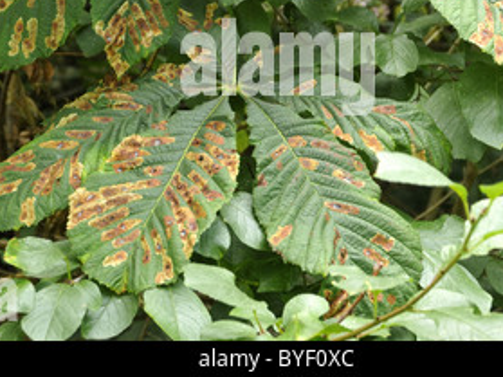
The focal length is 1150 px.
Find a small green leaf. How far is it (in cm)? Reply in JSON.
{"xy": [226, 291], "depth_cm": 70.4}
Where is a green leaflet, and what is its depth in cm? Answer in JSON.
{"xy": [69, 152], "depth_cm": 85.1}
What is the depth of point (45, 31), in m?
0.894
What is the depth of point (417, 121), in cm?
89.1
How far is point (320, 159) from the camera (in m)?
0.834
